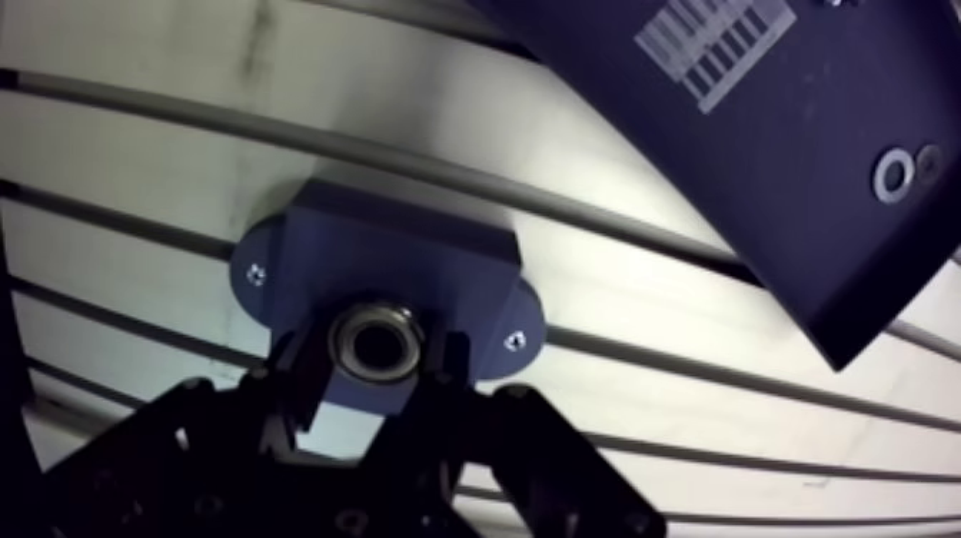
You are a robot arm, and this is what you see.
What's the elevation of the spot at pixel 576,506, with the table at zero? Its height is 11.3cm.
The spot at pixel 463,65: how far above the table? Its height is 0.0cm.
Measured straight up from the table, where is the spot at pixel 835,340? It's 2.0cm up.
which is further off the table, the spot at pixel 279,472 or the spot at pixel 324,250 It's the spot at pixel 279,472.
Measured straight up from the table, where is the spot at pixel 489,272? It's 2.4cm up.
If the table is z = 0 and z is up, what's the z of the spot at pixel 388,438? It's 9.8cm up.
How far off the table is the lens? It's 17.5cm up.
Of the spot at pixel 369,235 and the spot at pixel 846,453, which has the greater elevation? The spot at pixel 369,235 is higher.
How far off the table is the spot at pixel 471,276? It's 2.5cm up.
